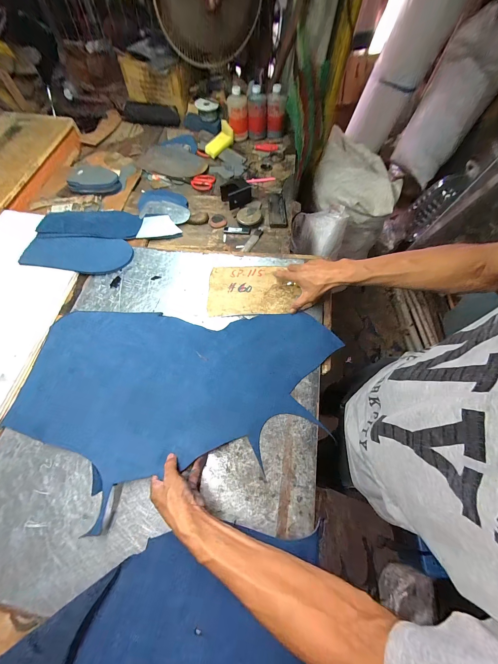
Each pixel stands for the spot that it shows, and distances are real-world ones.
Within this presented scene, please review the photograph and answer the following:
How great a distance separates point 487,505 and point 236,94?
1206mm

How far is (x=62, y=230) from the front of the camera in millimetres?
695

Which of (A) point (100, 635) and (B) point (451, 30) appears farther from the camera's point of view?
(B) point (451, 30)

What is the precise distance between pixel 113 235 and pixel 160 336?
1.227 ft

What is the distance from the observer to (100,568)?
0.388 meters

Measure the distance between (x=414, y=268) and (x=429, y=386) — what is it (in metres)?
0.218

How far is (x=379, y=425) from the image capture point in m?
0.367

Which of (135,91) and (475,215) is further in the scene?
(475,215)

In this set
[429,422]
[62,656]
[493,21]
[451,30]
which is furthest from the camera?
[451,30]

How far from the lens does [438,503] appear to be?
0.261 m

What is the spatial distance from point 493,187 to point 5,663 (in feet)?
7.229

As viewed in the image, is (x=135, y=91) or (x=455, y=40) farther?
(x=455, y=40)

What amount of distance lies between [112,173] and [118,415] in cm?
84.4

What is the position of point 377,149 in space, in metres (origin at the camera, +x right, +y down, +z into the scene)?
(0.980, -1.393, 1.829)

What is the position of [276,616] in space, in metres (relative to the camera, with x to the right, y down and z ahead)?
(0.030, 0.304, 0.257)

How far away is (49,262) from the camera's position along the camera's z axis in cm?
65.6

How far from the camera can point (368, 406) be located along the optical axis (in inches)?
17.24

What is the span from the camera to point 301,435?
18.32 inches

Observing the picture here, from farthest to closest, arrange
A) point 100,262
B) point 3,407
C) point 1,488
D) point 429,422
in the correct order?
point 100,262 > point 3,407 > point 1,488 > point 429,422

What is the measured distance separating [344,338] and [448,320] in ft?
1.880

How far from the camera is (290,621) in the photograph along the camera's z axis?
250 mm

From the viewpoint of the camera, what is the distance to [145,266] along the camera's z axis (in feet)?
2.203

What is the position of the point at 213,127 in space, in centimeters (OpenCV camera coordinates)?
(-14.9, -85.1, 99.9)
